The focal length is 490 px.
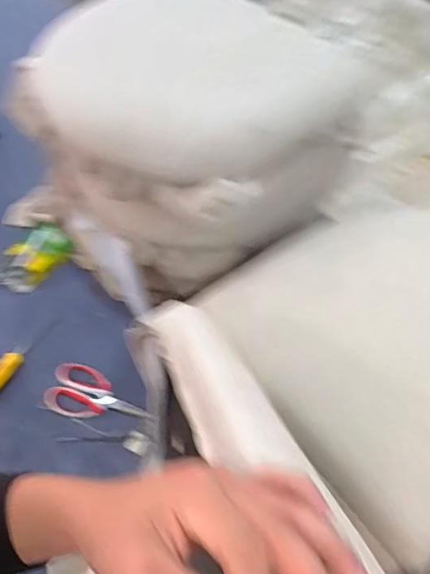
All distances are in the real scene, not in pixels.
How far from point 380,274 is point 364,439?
247mm

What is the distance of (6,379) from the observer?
2.600 ft

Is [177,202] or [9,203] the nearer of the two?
[177,202]

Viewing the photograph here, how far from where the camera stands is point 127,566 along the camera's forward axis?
0.231 m

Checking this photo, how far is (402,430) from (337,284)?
0.738ft

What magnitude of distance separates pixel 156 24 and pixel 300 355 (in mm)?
607

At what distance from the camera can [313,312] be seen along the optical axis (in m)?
0.771

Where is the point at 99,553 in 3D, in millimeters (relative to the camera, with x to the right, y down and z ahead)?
(-61, 145, 241)

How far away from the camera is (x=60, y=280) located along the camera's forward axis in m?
0.946

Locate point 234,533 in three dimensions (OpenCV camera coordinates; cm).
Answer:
(1.0, 11.6, 22.1)

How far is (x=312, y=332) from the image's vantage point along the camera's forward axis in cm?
75.8

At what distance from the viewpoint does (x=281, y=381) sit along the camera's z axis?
0.723 meters

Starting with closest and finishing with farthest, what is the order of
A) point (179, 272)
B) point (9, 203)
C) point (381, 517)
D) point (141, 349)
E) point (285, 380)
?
point (141, 349)
point (381, 517)
point (285, 380)
point (179, 272)
point (9, 203)

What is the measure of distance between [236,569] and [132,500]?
0.068 meters

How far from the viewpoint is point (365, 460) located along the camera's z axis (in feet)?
2.201

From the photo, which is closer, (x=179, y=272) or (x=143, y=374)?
(x=143, y=374)

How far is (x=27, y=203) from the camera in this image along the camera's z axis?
1087mm

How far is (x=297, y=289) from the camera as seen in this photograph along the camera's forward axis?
2.563 ft

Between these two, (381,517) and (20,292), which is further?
(20,292)

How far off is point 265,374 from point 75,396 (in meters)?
0.328

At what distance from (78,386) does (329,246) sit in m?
0.463

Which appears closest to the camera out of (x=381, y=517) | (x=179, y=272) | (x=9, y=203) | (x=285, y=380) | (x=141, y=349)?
(x=141, y=349)

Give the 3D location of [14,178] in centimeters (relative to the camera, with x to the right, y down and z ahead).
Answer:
(-46.1, -24.4, 110.5)
